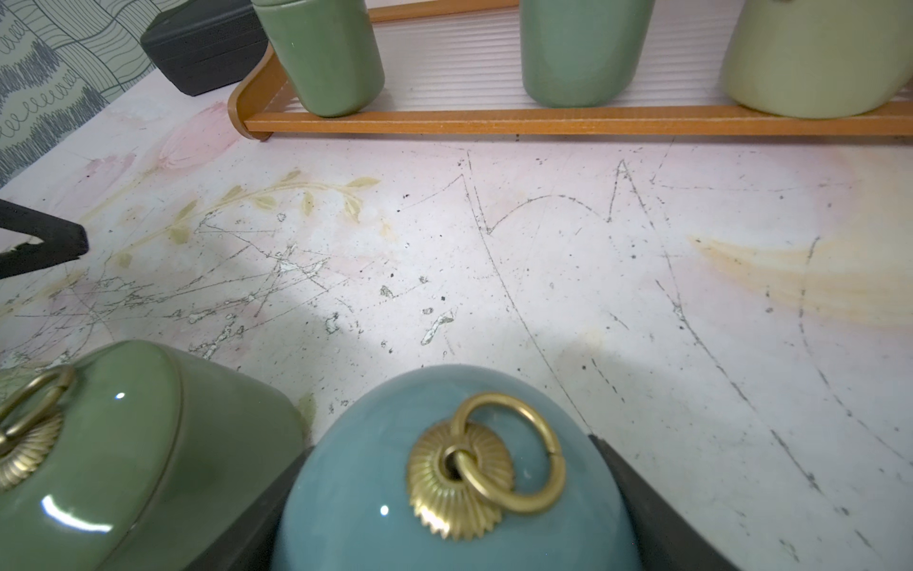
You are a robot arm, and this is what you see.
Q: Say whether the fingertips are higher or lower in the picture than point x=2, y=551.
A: higher
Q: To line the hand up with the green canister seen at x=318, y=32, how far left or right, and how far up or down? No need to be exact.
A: 9cm to the left, then 13cm up
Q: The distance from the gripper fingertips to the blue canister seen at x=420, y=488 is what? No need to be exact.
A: 4cm
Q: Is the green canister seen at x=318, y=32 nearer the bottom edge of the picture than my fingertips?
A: no
